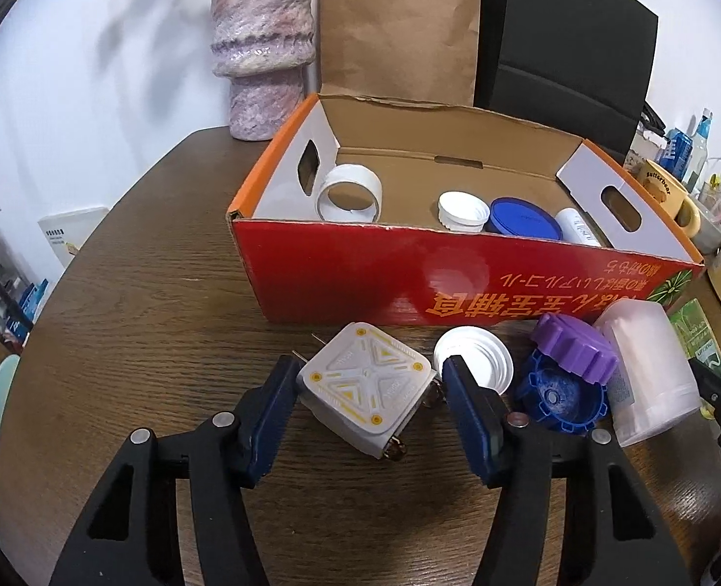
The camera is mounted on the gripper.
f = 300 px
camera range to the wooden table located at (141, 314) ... 0.16 metres
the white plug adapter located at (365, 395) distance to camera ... 0.10 metres
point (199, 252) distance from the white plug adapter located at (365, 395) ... 0.17 metres
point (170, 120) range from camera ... 0.39 metres
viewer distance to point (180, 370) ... 0.14 metres
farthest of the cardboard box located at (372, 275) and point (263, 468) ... the cardboard box located at (372, 275)
